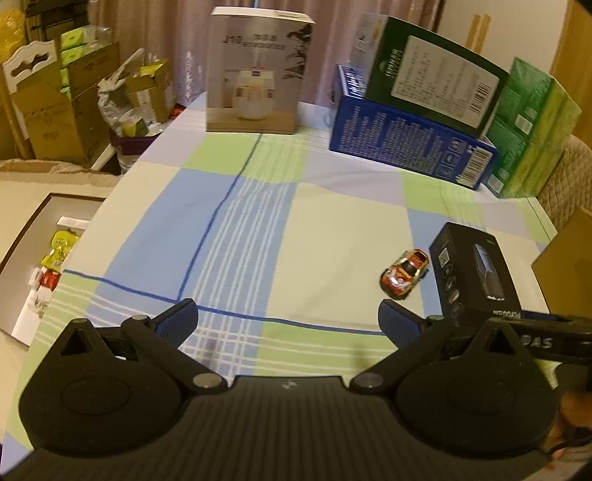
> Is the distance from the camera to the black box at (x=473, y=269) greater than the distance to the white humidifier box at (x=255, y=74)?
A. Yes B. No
B. No
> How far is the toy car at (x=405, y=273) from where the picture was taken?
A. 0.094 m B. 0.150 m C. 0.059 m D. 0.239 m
D. 0.239 m
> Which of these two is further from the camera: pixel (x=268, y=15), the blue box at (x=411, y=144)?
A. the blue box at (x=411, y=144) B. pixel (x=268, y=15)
A. the blue box at (x=411, y=144)
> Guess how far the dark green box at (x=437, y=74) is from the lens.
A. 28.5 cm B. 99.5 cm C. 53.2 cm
A. 28.5 cm
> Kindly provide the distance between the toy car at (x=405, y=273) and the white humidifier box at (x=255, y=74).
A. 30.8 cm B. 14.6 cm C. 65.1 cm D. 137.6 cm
A. 30.8 cm
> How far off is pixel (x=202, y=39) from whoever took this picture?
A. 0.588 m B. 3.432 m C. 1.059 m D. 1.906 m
C. 1.059 m
